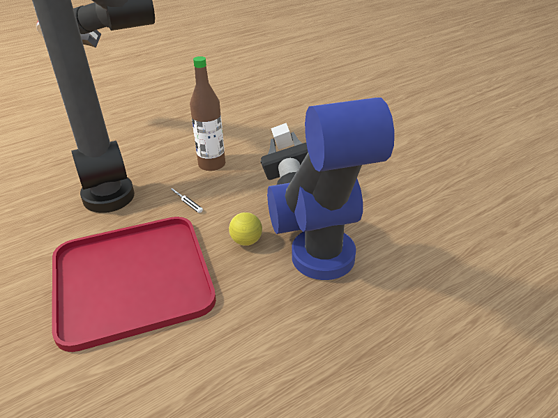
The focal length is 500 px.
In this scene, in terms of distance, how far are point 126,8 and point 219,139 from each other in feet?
1.246

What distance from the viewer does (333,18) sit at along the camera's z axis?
92.69 inches

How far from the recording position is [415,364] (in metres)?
0.875

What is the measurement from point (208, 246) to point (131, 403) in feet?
1.273

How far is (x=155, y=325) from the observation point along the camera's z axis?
36.90 inches

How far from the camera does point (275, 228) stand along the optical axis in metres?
1.086

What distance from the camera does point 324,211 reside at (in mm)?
938

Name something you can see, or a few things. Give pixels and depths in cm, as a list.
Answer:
- bottle [206,120]: 126.7 cm
- screwdriver [189,202]: 122.8 cm
- tray [127,283]: 103.5 cm
- block [282,136]: 126.4 cm

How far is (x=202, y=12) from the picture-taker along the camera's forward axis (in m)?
2.453

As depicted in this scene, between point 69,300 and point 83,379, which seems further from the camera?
point 69,300

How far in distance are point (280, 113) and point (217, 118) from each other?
37.9cm

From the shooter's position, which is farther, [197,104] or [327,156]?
[197,104]

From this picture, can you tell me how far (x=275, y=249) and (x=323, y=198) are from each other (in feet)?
0.807

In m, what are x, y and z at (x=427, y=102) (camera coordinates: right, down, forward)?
(0.495, -0.354, 1.659)

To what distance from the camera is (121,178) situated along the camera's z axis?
1212 mm

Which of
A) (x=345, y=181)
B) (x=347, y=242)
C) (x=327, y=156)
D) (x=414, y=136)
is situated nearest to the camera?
(x=327, y=156)

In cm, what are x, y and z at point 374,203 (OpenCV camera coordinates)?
(23.6, -1.5, 123.8)

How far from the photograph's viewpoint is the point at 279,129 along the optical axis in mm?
1276
